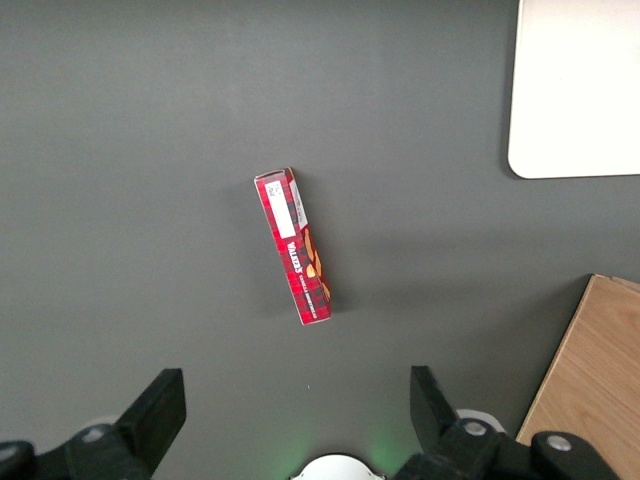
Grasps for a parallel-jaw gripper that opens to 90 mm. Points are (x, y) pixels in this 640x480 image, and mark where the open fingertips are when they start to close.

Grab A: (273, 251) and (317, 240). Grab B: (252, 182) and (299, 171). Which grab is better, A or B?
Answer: A

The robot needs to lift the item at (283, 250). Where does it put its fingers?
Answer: [[276, 252], [315, 241]]

